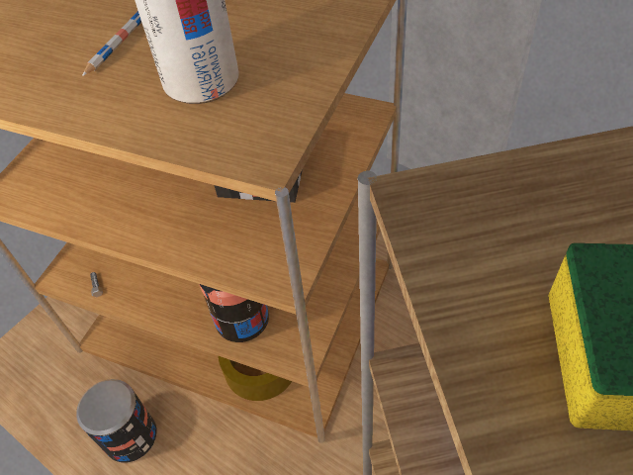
what depth is the point at 146,417 at -> about 82.9 cm
How far does the camera sit from the can at 117,421? -> about 77.0 cm
Calculate the distance from the can at 117,421 to the pencil at 113,44. -> about 45.3 cm
Need to know the nearer one: the point at 345,115 or the point at 346,314. -> the point at 345,115
